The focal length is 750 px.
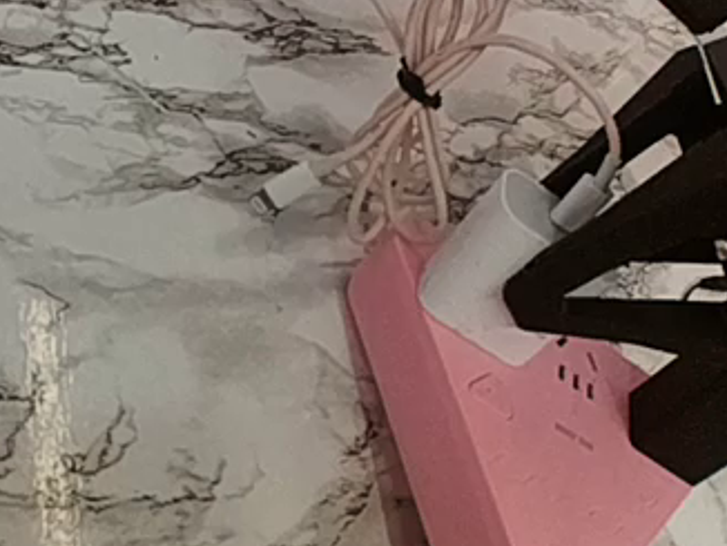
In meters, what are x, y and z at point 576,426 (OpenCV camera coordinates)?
(0.065, 0.046, 0.220)

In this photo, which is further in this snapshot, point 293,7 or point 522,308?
point 293,7

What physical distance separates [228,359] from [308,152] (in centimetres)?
9.3

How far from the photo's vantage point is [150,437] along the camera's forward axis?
0.199m

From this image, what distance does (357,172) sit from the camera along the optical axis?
285 mm

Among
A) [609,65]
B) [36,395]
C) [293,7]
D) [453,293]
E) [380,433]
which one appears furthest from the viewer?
[609,65]

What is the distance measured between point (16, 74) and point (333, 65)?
0.132 metres

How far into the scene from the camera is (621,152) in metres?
0.204

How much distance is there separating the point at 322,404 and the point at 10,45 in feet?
0.547

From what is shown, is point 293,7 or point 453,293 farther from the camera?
point 293,7

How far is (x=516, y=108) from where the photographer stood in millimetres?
359

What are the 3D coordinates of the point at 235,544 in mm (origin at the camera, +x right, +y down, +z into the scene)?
(-34, 75, 196)

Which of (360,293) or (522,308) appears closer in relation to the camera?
(522,308)

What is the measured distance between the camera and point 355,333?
24.9 centimetres

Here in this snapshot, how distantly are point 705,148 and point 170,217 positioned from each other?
16.1cm

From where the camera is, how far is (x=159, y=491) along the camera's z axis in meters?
0.193

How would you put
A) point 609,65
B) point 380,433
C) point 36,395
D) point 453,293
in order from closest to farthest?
1. point 36,395
2. point 453,293
3. point 380,433
4. point 609,65

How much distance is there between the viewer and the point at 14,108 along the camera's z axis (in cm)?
22.9

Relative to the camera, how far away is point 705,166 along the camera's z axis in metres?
0.160

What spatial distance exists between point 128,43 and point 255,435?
6.09 inches

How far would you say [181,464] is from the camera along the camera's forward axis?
0.200 m

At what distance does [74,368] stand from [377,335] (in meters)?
0.091

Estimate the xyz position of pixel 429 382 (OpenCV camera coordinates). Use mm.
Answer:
(19, 31, 211)
